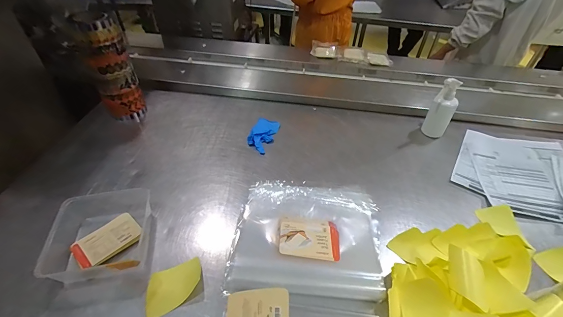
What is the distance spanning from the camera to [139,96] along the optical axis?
951mm

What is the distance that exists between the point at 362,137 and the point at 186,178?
23.47 inches

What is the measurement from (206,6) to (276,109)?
25.60 inches

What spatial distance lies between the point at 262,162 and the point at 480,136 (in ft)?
2.463

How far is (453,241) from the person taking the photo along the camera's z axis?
66.1cm

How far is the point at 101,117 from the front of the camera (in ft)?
3.050

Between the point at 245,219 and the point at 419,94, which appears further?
the point at 419,94

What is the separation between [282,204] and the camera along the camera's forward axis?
72.2 cm

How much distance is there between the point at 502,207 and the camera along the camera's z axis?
74.2cm

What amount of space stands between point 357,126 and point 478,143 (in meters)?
0.398

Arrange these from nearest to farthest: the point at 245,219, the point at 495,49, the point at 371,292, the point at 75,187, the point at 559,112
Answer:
the point at 371,292 → the point at 245,219 → the point at 75,187 → the point at 559,112 → the point at 495,49

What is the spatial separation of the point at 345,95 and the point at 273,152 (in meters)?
0.552

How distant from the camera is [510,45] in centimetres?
132.8

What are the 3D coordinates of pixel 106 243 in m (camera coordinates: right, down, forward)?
(-0.398, 0.193, 0.649)

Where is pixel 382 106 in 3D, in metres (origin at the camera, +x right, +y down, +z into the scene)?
(0.389, -0.199, 1.099)

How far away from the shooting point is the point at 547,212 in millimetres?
753

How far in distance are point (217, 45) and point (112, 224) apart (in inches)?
40.12

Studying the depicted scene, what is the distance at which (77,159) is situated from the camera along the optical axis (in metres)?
0.875

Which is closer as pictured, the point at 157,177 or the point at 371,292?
the point at 371,292

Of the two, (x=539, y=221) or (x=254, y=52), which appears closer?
(x=539, y=221)

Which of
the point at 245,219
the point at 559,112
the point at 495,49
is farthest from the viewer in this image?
the point at 495,49

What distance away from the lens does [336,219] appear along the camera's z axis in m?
0.693

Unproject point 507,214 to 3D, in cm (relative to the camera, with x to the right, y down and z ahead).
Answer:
(58.1, 14.3, 73.2)
